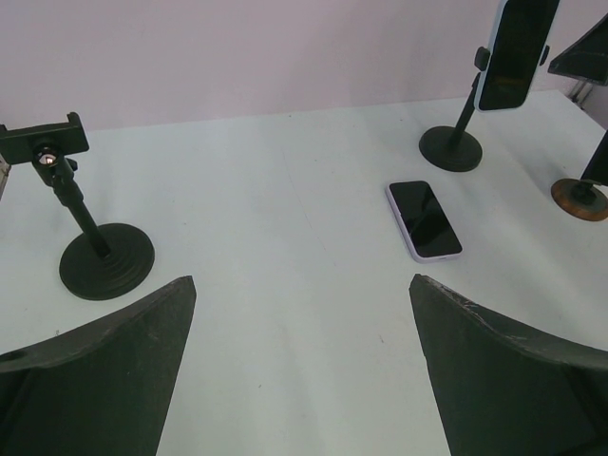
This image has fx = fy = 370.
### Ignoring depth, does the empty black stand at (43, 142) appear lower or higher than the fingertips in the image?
In the image, the empty black stand at (43, 142) appears higher than the fingertips.

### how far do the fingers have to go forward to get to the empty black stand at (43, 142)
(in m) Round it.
Approx. 0.21 m.

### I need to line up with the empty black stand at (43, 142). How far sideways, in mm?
250 mm to the left, more or less.

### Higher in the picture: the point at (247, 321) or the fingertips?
The fingertips are higher in the picture.

